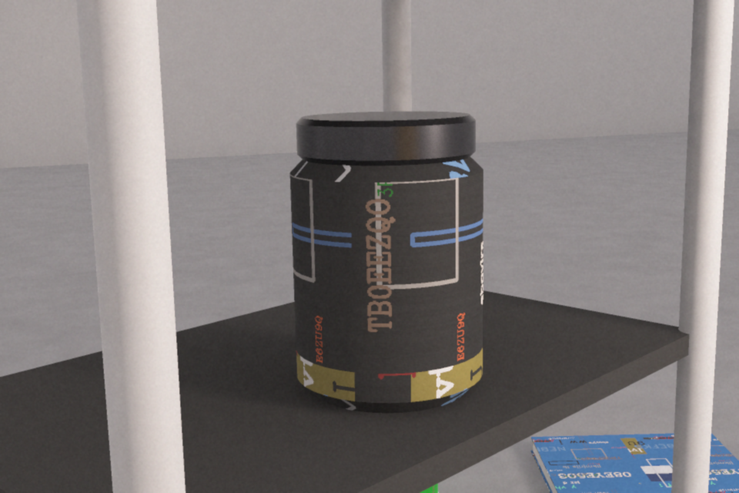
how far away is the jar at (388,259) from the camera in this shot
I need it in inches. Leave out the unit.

12.4

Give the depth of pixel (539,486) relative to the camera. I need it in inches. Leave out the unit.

26.9

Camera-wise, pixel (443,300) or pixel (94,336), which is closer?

pixel (443,300)

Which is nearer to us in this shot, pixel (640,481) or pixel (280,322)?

pixel (280,322)

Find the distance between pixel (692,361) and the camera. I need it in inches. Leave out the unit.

16.6

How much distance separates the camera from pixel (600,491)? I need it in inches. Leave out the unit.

25.4

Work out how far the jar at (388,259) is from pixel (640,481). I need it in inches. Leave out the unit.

16.6

